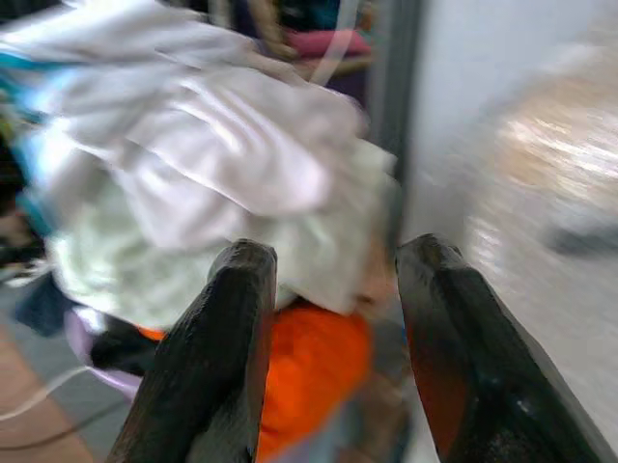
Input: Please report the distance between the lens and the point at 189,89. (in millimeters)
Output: 312mm
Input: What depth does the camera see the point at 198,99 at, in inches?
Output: 12.2in
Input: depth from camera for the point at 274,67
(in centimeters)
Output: 37.6cm
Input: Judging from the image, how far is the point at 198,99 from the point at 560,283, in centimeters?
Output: 30.1cm
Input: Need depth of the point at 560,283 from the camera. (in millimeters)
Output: 272mm
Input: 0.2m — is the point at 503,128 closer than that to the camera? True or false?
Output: False
